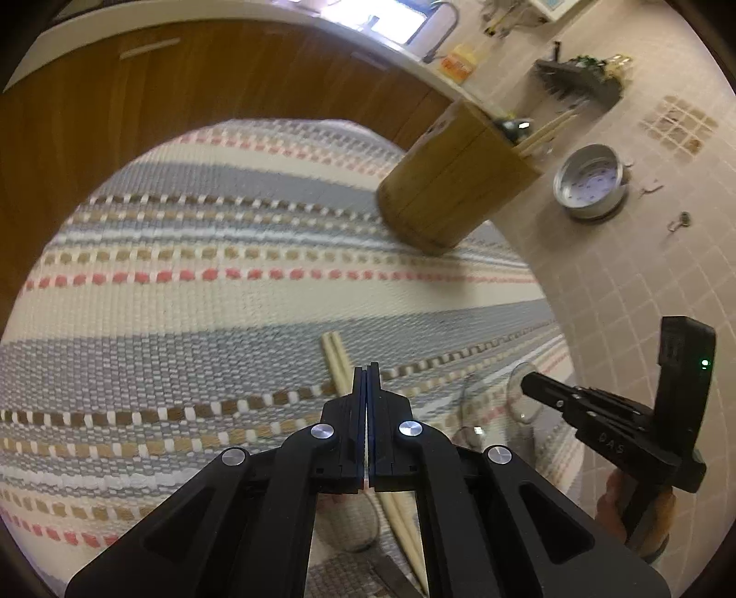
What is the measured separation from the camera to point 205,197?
148mm

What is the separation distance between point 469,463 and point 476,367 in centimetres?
15.8

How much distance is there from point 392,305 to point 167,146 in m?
0.209

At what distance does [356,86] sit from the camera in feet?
2.695

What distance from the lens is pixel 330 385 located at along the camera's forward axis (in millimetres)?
143

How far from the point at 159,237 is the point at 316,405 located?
0.125m

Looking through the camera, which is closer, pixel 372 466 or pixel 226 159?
pixel 372 466

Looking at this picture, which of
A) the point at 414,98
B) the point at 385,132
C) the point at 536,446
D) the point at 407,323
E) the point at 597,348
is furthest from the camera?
the point at 385,132

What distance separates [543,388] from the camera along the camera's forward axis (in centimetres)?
18.1

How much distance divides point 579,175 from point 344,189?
0.892m

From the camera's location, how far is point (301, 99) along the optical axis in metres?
0.881

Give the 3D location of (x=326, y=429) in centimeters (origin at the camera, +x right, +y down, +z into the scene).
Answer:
(-1.2, 3.7, 7.7)

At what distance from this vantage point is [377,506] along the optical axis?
121 mm

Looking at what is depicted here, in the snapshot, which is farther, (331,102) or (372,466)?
(331,102)

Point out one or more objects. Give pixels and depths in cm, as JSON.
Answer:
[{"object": "striped woven mat", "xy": [183, 299], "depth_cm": 11.8}, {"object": "perforated steel pan", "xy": [589, 184], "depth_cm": 62.3}, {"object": "holder", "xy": [460, 184], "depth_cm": 18.6}]

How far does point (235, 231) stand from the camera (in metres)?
0.151

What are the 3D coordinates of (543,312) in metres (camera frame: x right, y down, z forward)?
(0.253, 0.012, 0.355)

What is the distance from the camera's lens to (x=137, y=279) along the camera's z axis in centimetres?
10.6
